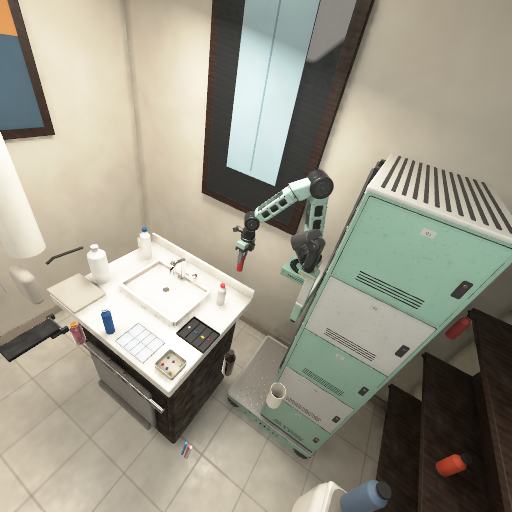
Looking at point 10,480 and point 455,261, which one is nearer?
point 455,261

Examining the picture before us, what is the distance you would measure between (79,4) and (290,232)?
66.95 inches

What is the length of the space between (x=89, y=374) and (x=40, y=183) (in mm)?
1307

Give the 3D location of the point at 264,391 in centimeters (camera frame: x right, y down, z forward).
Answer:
(5.8, 93.2, 175.4)

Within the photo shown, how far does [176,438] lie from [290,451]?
2.390 feet

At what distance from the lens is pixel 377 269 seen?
0.78m

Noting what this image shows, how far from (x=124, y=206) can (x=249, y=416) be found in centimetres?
191.4

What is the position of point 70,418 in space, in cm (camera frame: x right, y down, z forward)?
(-114.2, 100.0, 157.0)

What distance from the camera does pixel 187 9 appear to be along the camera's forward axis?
1.37 meters

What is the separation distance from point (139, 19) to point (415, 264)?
2.02 m

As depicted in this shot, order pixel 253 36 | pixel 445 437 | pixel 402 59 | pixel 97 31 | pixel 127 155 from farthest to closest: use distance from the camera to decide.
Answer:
pixel 127 155 > pixel 97 31 > pixel 253 36 > pixel 402 59 > pixel 445 437

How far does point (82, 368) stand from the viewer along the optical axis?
1.80 meters

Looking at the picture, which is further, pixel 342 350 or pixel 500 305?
pixel 500 305

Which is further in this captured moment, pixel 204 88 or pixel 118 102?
pixel 118 102

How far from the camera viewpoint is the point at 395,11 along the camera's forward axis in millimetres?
981

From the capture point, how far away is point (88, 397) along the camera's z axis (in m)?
1.67

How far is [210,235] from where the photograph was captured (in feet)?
6.86

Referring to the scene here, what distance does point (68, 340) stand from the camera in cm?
194.0

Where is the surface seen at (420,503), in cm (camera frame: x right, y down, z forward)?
(50.4, 75.8, 78.2)

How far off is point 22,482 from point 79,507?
1.096 feet

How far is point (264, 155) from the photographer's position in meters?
1.47

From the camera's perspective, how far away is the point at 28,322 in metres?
1.92

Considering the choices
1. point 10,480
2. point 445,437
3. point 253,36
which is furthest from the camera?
point 10,480
